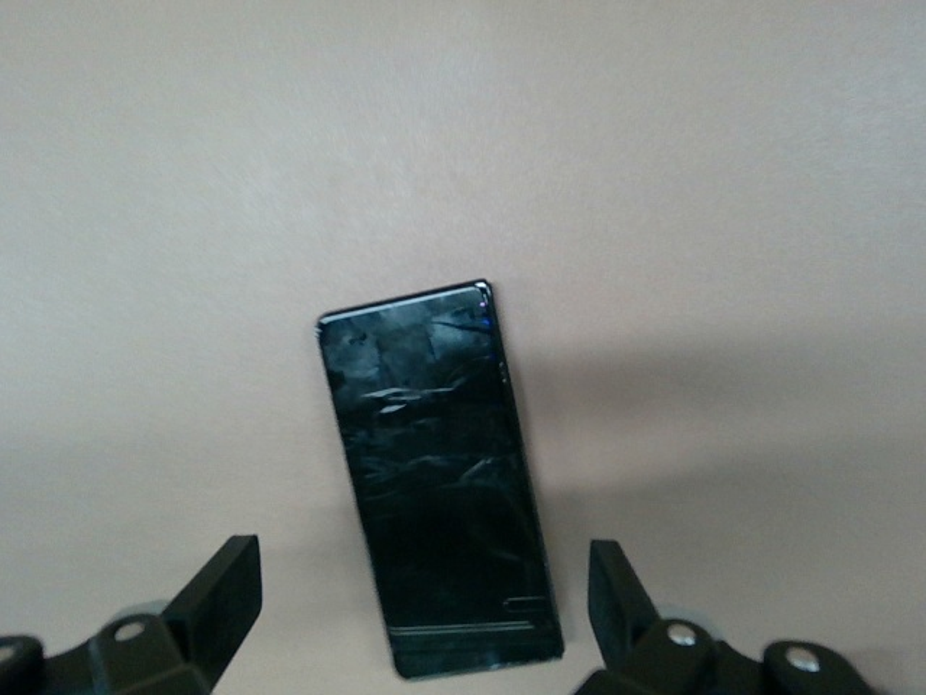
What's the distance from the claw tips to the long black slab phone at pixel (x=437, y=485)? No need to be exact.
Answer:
Approx. 6 centimetres
